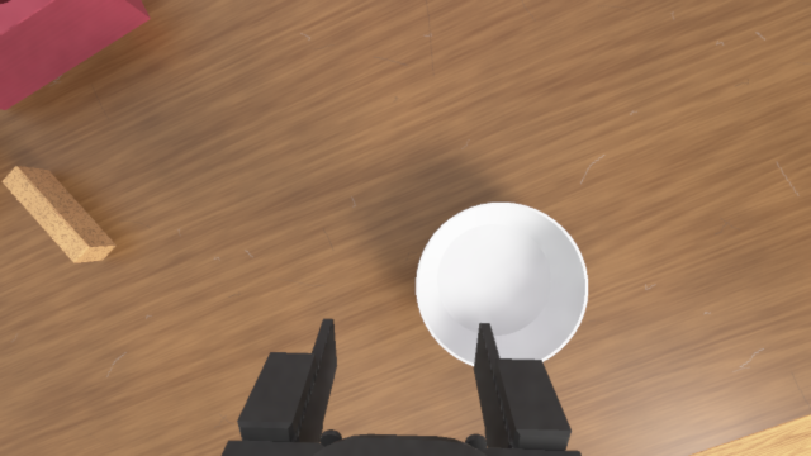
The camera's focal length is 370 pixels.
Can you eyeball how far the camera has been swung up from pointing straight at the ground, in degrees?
5
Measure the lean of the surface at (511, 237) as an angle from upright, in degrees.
90
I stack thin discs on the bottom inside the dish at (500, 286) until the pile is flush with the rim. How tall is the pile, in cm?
2.3
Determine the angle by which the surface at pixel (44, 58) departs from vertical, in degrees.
0
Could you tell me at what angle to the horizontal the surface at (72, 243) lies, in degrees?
1
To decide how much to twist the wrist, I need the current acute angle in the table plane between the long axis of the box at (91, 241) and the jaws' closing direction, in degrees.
45
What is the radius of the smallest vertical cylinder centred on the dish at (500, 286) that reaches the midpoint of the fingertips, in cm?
4.6
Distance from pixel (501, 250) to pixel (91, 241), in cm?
23.0
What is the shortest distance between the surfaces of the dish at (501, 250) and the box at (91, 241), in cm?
18.4
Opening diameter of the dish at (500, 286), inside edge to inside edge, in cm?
7.9
